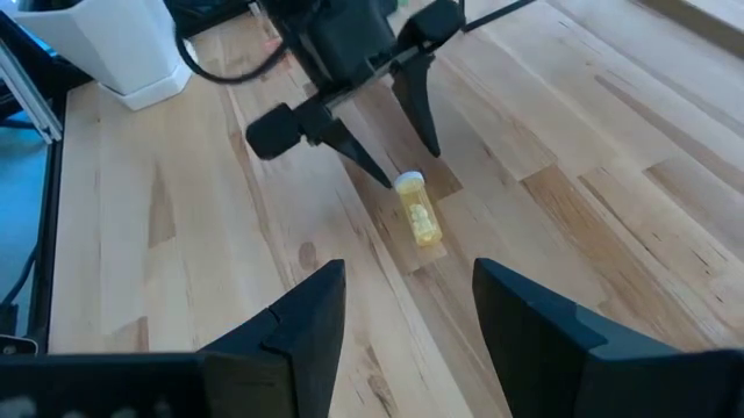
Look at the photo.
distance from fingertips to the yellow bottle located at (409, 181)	229 mm
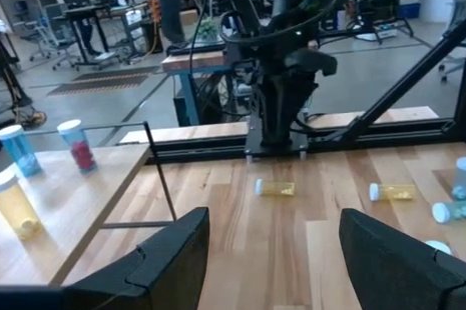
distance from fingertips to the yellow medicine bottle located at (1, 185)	276 mm
